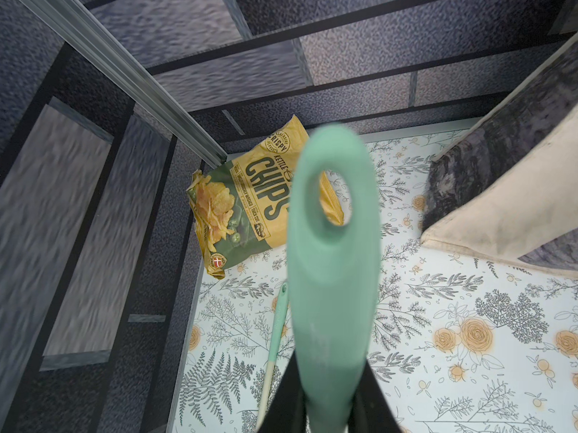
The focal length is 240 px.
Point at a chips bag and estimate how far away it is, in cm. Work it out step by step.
Position in the image: (244, 198)
Opposite edges: (233, 159), (281, 245)
Size in pixels = √((281 - 233)² + (245 - 159)²) = 98 px
Physical size ≈ 17.0 cm
Depth = focal length · physical size / size in pixels = 240 · 17.0 / 98 = 41.6 cm
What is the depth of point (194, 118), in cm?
49.7
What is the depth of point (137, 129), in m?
0.415
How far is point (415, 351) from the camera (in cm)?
34.7
